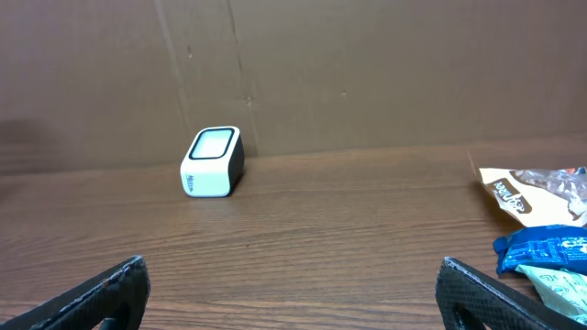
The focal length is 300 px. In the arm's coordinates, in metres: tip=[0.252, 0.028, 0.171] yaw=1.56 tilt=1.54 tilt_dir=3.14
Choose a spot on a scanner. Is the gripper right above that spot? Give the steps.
Scanner: pixel (211, 160)
Going straight down, the gripper lands: below the image
Gap right in the image ≈ -0.157 m
Gap up in the image ≈ 0.387 m
Image right, in the arm's axes = (cos(yaw), sin(yaw)) = (cos(1.56), sin(1.56)) = (0.011, 1.000)
Image up, in the arm's axes = (-sin(yaw), cos(yaw)) = (-1.000, 0.011)
Move = gap right × image right + gap up × image up = -0.157 × (0.011, 1.000) + 0.387 × (-1.000, 0.011) = (-0.389, -0.153) m
Target = tip + move = (0.252, 0.028) + (-0.389, -0.153) = (-0.137, -0.125) m
Length of the move = √((-0.389)² + (-0.153)²) = 0.418 m
Lined up (within 0.02 m)? 0.418 ≥ 0.02, so no
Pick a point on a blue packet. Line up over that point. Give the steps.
Blue packet: pixel (543, 249)
Going straight down, the gripper lands: below the image
Gap right in the image ≈ 0.218 m
Gap up in the image ≈ 0.145 m
Image right, in the arm's axes = (cos(yaw), sin(yaw)) = (cos(1.56), sin(1.56)) = (0.011, 1.000)
Image up, in the arm's axes = (-sin(yaw), cos(yaw)) = (-1.000, 0.011)
Move = gap right × image right + gap up × image up = 0.218 × (0.011, 1.000) + 0.145 × (-1.000, 0.011) = (-0.143, 0.220) m
Target = tip + move = (0.252, 0.028) + (-0.143, 0.220) = (0.109, 0.248) m
Length of the move = √((-0.143)² + 0.220²) = 0.262 m
Lined up already (within 0.02 m)? 0.262 ≥ 0.02, so no
